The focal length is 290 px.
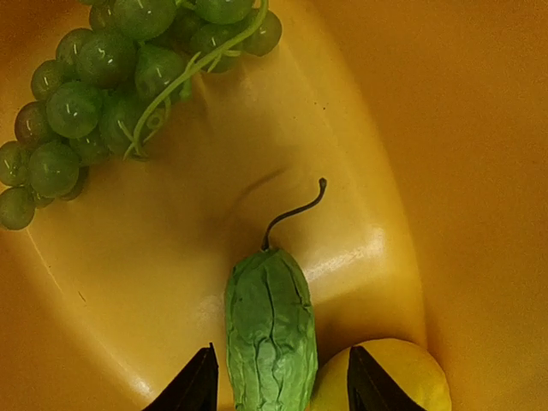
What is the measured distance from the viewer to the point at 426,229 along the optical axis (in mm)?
106

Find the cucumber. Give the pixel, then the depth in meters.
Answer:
(270, 330), 0.101 meters

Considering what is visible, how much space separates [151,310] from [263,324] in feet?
0.229

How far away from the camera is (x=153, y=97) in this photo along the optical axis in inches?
2.94

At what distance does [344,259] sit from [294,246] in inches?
0.99

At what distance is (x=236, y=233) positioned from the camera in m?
0.126

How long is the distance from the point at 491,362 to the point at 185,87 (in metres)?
0.148

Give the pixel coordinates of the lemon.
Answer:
[402,377]

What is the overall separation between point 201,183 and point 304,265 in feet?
0.195

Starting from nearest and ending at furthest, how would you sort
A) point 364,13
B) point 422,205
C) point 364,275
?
point 364,13 < point 422,205 < point 364,275

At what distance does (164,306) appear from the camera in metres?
0.134

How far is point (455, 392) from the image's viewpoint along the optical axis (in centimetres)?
11.5

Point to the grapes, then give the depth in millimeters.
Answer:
(86,94), 68 millimeters

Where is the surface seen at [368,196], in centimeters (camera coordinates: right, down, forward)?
(4.0, -0.6, 12.4)

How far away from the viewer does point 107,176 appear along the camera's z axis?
11.4 cm

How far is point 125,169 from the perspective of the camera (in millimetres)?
114

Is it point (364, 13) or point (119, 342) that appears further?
point (119, 342)

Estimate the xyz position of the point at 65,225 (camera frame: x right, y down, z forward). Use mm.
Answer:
(-108, 7, 118)

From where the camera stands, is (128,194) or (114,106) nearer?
(114,106)

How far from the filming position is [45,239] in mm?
118

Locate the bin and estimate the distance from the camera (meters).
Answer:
(454,171), 0.074 meters
